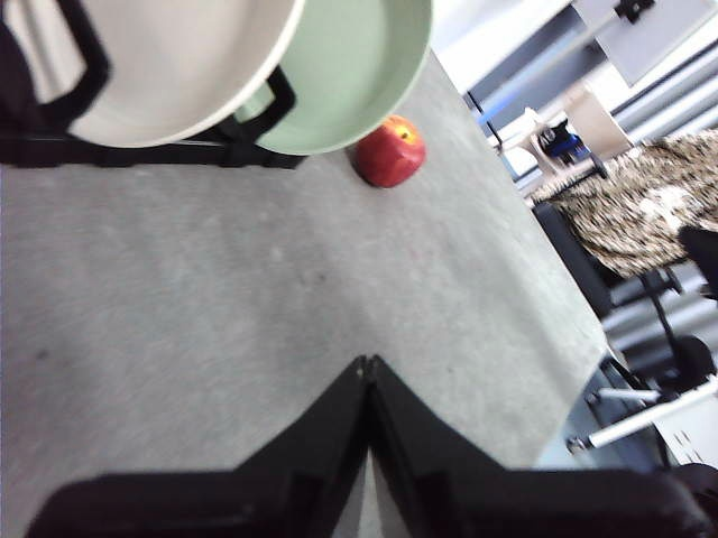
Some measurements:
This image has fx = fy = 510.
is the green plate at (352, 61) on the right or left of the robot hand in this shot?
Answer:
left
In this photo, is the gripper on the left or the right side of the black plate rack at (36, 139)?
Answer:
right
